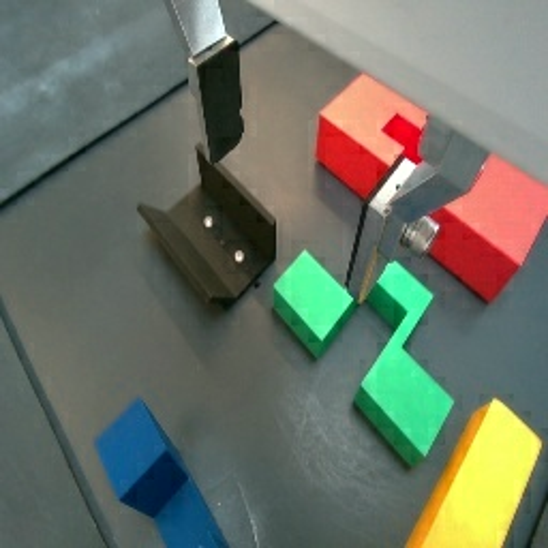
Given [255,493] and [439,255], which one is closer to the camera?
[255,493]

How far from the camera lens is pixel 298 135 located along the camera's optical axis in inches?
17.48

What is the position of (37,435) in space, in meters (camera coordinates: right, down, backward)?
(-0.186, 0.098, -0.267)

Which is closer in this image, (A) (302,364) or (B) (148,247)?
(A) (302,364)

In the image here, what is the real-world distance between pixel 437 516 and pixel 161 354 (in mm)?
243

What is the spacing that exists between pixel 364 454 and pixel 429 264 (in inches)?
6.74

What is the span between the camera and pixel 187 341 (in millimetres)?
320

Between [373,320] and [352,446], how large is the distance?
0.095 meters

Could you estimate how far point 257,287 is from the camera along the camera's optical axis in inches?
13.59

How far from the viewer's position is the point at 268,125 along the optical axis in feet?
1.492

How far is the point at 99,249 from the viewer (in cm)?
36.7

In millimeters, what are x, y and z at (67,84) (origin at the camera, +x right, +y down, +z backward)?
(-255, -181, -421)

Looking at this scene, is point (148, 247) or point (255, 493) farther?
point (148, 247)

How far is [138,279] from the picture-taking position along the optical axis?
350 millimetres

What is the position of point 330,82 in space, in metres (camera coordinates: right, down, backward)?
(0.094, -0.214, -0.495)

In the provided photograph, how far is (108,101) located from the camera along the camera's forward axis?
44.3cm

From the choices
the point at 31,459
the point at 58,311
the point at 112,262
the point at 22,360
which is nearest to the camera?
the point at 31,459

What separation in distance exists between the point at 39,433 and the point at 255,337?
18.9cm

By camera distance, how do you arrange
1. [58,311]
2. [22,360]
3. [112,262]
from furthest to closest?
[112,262], [58,311], [22,360]

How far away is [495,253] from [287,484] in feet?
0.786

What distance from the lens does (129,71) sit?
45.6 cm

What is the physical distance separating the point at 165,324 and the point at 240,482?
0.133 meters

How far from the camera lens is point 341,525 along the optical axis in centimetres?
25.4
